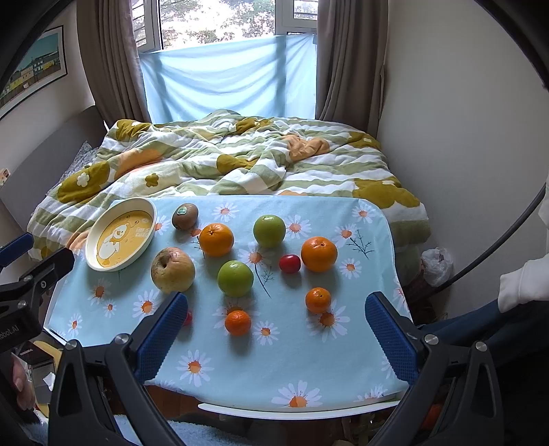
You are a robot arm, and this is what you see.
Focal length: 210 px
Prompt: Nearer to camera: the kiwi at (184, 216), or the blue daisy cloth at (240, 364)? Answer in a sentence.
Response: The closer one is the blue daisy cloth.

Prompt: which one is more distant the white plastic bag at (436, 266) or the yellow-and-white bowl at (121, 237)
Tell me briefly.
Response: Probably the white plastic bag.

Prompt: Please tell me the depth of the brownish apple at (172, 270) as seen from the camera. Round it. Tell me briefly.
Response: 27 cm, roughly.

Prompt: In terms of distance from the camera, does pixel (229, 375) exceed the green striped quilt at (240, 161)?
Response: Nope

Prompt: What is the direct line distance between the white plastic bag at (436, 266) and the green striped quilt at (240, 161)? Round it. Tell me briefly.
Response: Around 88 cm, point to point.

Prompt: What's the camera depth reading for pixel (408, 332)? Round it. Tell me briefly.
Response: Roughly 7 cm.

